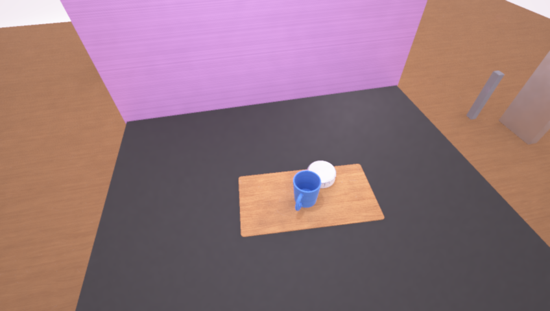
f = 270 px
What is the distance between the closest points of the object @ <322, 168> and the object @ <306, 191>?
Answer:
approx. 1.5 centimetres
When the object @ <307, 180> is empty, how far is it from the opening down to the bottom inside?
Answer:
approx. 7.4 centimetres
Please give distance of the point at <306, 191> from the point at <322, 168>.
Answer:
approx. 14.1 centimetres
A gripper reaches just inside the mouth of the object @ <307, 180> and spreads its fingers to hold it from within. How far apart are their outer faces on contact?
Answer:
approx. 6.8 centimetres
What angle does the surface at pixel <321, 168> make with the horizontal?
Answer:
approx. 0°
